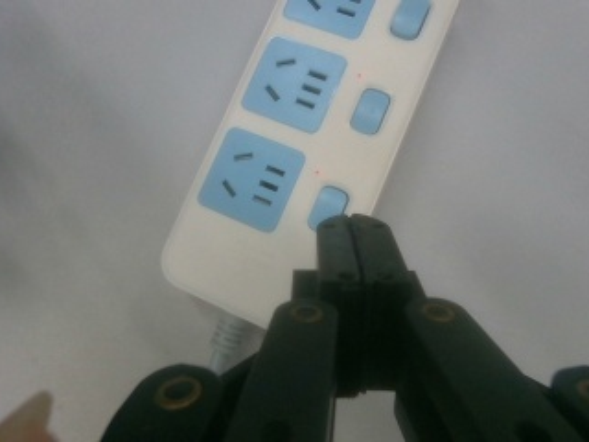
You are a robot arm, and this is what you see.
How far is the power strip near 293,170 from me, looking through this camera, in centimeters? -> 15.5
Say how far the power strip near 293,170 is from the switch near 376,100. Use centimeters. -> 4.2
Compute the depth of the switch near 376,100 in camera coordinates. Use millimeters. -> 156
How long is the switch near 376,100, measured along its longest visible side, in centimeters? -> 1.8
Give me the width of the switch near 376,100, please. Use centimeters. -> 1.1
